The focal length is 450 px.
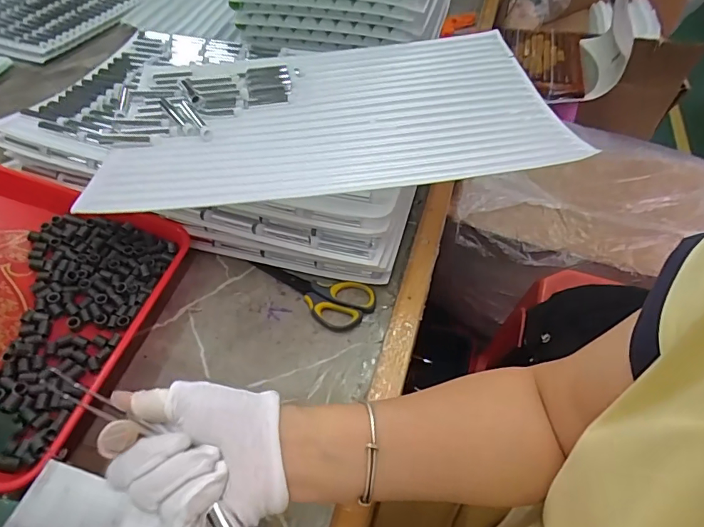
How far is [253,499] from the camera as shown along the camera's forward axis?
0.871 ft

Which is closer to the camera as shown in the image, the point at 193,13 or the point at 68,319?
the point at 68,319

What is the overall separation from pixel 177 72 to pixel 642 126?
146.7 centimetres

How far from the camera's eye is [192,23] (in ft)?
4.630

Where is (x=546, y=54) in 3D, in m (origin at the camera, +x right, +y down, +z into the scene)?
(0.544, -0.584, 1.268)

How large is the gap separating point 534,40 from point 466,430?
135.0 centimetres

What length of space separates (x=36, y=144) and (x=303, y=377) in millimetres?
420

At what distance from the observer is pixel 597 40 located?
133.9cm

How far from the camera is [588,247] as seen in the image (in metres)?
0.822

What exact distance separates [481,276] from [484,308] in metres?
0.112

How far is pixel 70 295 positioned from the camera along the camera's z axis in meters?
0.477

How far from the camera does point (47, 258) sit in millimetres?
498

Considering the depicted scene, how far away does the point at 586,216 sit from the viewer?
2.855 ft

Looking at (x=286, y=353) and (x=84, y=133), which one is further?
(x=84, y=133)

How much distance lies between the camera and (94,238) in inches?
20.57

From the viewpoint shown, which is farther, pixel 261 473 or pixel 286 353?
pixel 286 353

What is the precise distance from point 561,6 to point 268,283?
1.782 meters

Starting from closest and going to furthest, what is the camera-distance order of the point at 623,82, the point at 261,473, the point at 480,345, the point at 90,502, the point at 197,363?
the point at 261,473 < the point at 90,502 < the point at 197,363 < the point at 480,345 < the point at 623,82

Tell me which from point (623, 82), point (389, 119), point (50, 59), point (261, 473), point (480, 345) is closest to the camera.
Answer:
point (261, 473)

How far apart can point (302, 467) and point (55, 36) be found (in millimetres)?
1018

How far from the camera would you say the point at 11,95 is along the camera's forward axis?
805 mm

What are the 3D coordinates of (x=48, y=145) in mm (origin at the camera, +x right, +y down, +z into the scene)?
(-355, -138, 531)

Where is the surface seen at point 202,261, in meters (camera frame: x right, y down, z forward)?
(-0.179, -0.003, 0.543)
